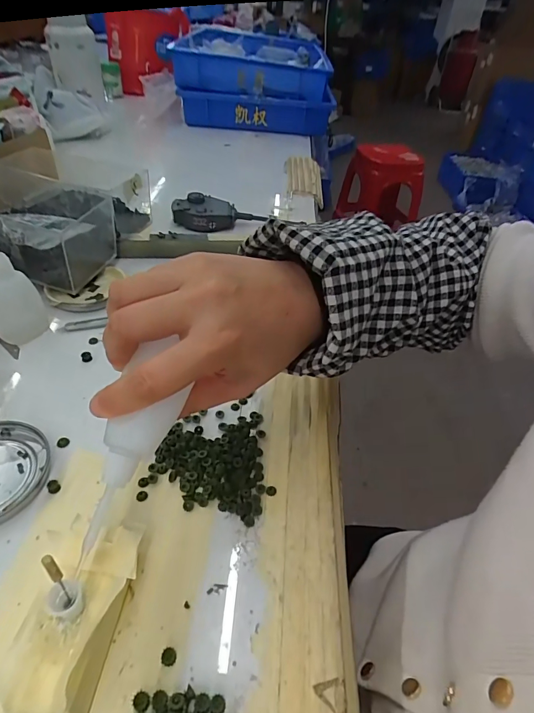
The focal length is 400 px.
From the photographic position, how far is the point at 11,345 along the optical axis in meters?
0.36

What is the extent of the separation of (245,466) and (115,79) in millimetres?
1217

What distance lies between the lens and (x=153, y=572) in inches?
9.28

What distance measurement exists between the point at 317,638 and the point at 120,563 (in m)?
0.11

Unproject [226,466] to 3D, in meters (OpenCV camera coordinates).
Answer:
(-0.029, 0.078, 0.284)

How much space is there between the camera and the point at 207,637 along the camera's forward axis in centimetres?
21.6

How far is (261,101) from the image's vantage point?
921 mm

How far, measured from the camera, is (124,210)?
543mm

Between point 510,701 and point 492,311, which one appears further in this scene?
point 492,311

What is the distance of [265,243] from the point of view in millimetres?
250

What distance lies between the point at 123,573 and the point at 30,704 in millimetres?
57

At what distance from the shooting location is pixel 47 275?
0.40m

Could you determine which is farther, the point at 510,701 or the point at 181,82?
the point at 181,82

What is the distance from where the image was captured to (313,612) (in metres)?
0.23

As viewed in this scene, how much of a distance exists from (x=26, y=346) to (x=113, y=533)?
0.757 feet

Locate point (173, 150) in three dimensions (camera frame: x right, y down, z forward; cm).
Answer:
(-24.2, -53.2, 103.3)

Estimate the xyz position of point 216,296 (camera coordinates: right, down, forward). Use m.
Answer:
(-0.024, -0.029, 0.194)

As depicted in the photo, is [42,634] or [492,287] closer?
[42,634]

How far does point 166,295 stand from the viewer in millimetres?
197

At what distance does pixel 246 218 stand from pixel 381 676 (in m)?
0.53

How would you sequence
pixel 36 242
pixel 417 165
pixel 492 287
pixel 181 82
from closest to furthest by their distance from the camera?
pixel 492 287, pixel 36 242, pixel 181 82, pixel 417 165

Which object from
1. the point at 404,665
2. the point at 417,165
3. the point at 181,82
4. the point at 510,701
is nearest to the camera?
the point at 510,701

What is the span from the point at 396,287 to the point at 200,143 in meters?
0.92
